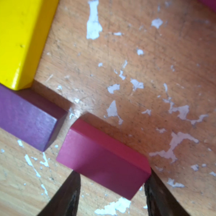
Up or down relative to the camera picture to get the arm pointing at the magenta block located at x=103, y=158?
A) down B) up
B
